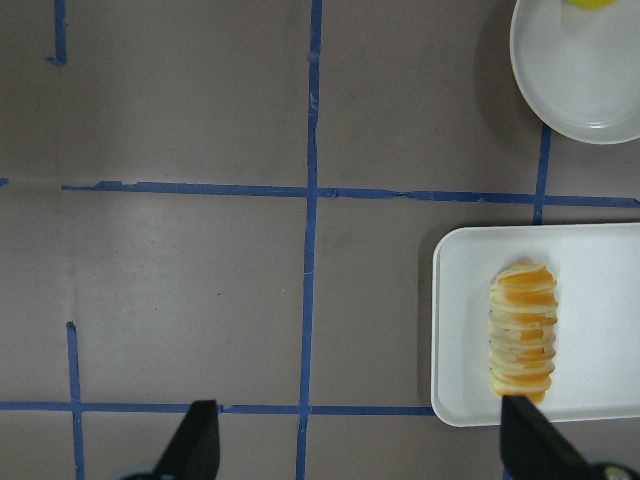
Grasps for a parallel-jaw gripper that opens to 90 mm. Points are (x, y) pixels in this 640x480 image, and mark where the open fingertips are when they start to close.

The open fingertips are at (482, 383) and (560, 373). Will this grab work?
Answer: No

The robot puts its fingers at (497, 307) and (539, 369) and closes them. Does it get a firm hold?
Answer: No

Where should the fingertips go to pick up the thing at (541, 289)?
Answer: [[479, 332], [556, 328]]

